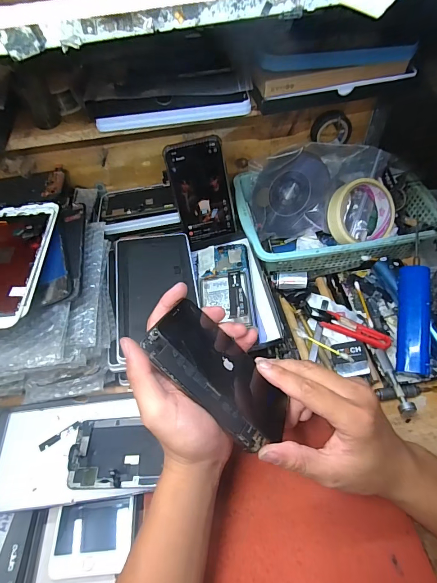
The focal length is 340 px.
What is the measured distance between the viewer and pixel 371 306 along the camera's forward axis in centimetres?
46.4

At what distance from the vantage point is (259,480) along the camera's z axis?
35.1 cm

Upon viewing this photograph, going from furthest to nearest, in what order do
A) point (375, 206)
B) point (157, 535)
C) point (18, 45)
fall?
point (375, 206)
point (157, 535)
point (18, 45)

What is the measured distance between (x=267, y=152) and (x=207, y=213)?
0.483 ft

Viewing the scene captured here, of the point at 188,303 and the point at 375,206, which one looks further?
the point at 375,206

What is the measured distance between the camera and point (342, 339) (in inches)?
16.91

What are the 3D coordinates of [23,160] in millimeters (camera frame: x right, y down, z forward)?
(-271, -182, 470)

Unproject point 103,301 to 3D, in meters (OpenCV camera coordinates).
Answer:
(-0.142, 0.012, 0.417)

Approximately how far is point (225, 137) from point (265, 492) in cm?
45.1

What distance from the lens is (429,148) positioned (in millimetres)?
727

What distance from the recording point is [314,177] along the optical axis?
48.3 cm

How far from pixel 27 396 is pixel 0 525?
0.125m

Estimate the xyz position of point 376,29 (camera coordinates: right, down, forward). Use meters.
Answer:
(0.199, -0.330, 0.426)

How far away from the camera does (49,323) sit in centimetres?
32.4

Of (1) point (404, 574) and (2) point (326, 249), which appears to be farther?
(2) point (326, 249)

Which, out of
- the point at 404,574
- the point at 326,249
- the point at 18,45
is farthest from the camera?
the point at 326,249

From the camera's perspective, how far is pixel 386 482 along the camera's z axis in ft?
0.901

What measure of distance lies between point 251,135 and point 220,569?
0.520m

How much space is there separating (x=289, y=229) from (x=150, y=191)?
0.219m

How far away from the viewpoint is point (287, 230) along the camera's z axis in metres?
0.510

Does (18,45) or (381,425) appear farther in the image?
(381,425)

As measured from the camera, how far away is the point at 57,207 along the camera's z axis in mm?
387

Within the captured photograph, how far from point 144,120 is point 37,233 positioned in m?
0.181
